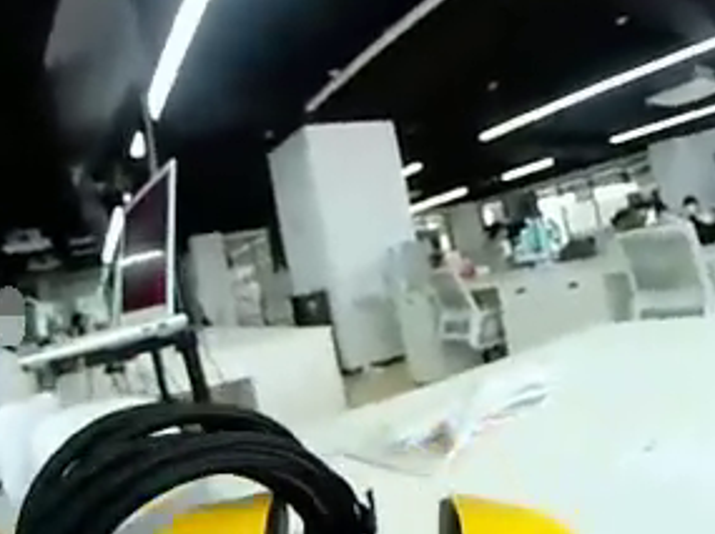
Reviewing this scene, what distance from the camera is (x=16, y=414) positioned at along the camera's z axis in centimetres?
20.0

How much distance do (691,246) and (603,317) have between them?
663 millimetres

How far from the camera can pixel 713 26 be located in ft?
11.28

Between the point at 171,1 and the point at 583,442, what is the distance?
3.10 meters

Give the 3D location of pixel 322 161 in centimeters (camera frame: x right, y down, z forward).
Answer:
(-33.1, -98.8, 492.4)

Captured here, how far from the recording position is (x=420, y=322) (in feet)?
13.28

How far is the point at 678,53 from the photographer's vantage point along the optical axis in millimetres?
3916

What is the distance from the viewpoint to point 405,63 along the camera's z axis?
4.21 metres

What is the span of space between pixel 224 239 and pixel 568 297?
3975mm

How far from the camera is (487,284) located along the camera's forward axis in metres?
3.39

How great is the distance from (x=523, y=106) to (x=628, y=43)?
51.76 inches

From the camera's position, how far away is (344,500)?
10.6 cm

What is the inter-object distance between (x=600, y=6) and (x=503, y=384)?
3.85 m

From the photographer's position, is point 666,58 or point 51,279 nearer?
point 666,58

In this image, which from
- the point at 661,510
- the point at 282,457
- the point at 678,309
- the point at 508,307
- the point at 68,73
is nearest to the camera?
the point at 282,457

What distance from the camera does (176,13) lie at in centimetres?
280.0

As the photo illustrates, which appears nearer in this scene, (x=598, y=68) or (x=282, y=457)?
(x=282, y=457)

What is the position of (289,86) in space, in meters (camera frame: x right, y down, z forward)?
(-0.580, -1.536, 4.327)

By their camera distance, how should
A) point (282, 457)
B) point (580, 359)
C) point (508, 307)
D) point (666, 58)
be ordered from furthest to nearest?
point (666, 58)
point (508, 307)
point (580, 359)
point (282, 457)

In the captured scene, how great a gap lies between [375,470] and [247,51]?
3770 millimetres

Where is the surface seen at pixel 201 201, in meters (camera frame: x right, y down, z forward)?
(-1.689, -0.709, 5.589)

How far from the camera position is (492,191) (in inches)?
213.92

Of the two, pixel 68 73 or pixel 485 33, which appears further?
pixel 485 33
